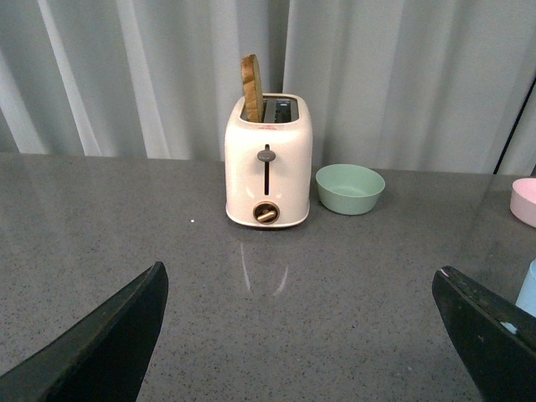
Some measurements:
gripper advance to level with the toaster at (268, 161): 33cm
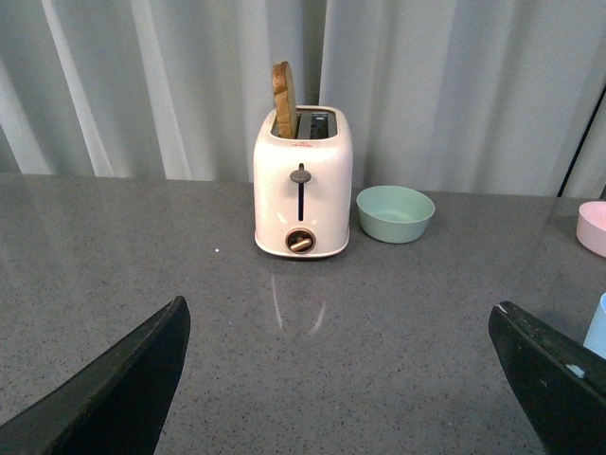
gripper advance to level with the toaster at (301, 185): 34cm
